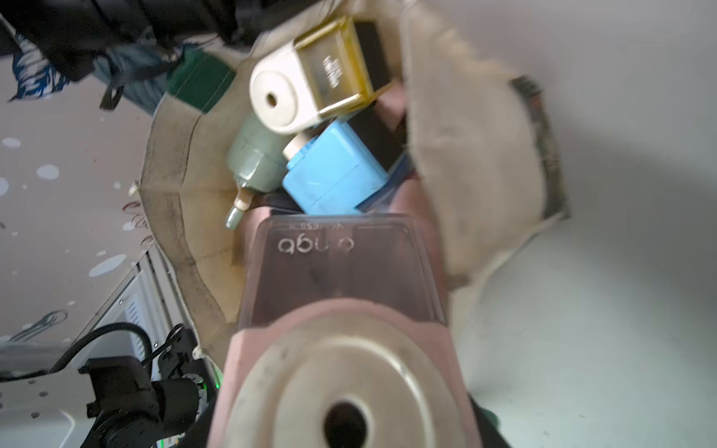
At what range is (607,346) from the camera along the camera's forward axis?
0.255 m

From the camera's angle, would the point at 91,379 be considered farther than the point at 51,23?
Yes

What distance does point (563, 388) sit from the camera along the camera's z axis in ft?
0.846

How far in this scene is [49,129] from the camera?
1.204 feet

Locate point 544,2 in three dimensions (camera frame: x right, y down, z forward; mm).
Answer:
(247, -276, 380)

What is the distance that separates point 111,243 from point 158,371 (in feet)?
0.813

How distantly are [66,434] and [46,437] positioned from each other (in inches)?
0.51

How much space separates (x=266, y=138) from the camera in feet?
0.735

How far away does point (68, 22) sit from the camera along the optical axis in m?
0.161

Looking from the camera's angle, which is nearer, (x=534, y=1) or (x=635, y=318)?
(x=635, y=318)

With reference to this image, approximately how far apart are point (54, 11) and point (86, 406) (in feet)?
1.013

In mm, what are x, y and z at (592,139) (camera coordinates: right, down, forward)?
(246, -84, 308)

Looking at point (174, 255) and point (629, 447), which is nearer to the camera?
point (174, 255)

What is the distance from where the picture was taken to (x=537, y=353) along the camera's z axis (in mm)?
271

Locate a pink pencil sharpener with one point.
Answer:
(343,326)

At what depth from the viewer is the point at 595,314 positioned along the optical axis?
0.868ft

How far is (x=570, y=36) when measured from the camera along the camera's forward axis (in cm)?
35.2

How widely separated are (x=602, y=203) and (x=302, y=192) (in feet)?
0.955
